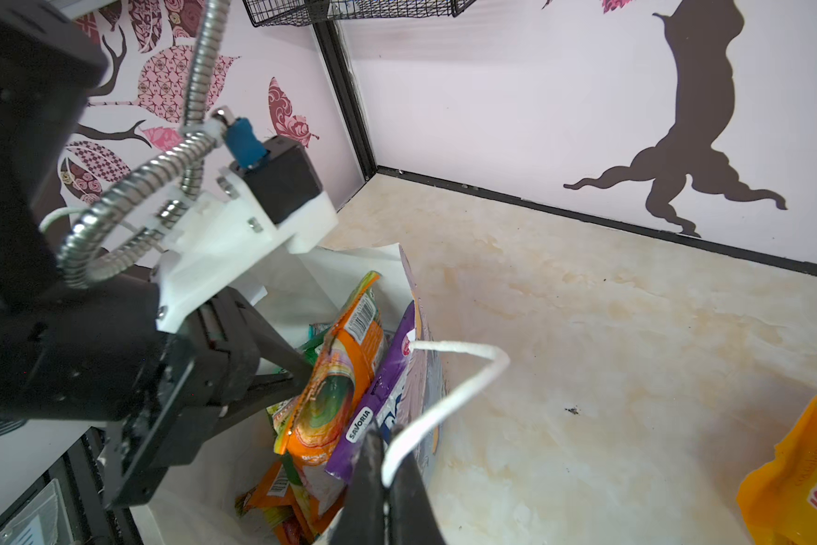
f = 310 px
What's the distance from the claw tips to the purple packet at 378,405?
~13.6 cm

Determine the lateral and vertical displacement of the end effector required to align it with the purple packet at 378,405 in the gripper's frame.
0.3 cm to the left, 9.7 cm down

